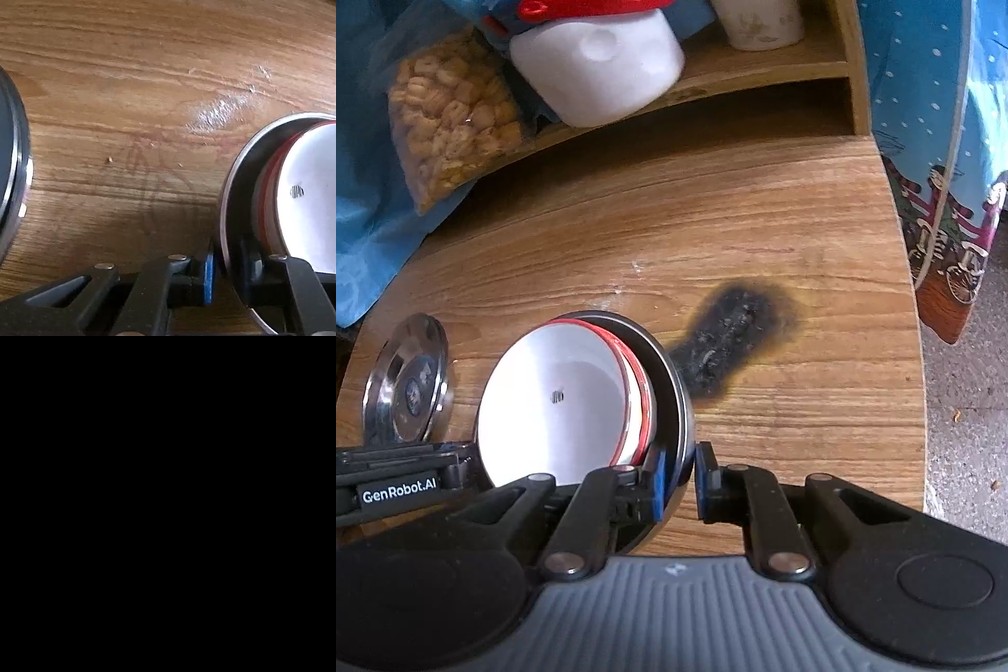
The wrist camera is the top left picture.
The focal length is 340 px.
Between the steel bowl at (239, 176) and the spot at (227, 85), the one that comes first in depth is the steel bowl at (239, 176).
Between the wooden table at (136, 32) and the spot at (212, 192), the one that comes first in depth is the spot at (212, 192).
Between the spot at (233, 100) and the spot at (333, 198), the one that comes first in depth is the spot at (333, 198).
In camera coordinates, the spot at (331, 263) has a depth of 144mm.
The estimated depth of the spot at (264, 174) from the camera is 139mm.
